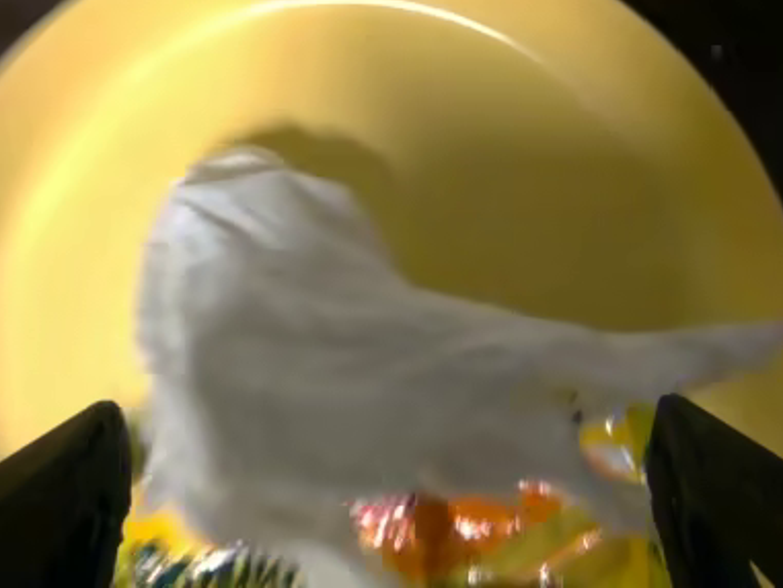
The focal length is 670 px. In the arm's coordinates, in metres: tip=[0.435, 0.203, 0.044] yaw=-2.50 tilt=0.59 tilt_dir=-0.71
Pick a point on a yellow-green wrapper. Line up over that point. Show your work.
Yellow-green wrapper: pixel (442, 537)
Spot straight below the gripper: (408, 412)
Gap right in the picture ≈ 0.007 m
Gap up in the picture ≈ -0.020 m
Picture right, in the arm's axes = (cos(yaw), sin(yaw)) = (cos(-2.50), sin(-2.50)) = (-0.801, -0.598)
Picture up, in the arm's axes = (-sin(yaw), cos(yaw)) = (0.598, -0.801)
Move = gap right × picture right + gap up × picture up = 0.007 × (-0.801, -0.598) + (-0.020) × (0.598, -0.801) = (-0.018, 0.012) m
New position = tip + move = (0.435, 0.203) + (-0.018, 0.012) = (0.417, 0.215) m
Distance to move = √((-0.018)² + 0.012²) = 0.022 m
Already lined up (within 0.02 m)? 0.022 ≥ 0.02, so no
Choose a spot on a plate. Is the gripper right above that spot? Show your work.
Plate: pixel (33, 218)
Spot straight below the gripper: (408, 412)
Gap right in the picture ≈ -0.087 m
Gap up in the picture ≈ 0.042 m
Picture right, in the arm's axes = (cos(yaw), sin(yaw)) = (cos(-2.50), sin(-2.50)) = (-0.801, -0.598)
Picture up, in the arm's axes = (-sin(yaw), cos(yaw)) = (0.598, -0.801)
Move = gap right × picture right + gap up × picture up = -0.087 × (-0.801, -0.598) + 0.042 × (0.598, -0.801) = (0.095, 0.018) m
New position = tip + move = (0.435, 0.203) + (0.095, 0.018) = (0.530, 0.221) m
Distance to move = √(0.095² + 0.018²) = 0.097 m
Lined up (within 0.02 m)? 0.097 ≥ 0.02, so no
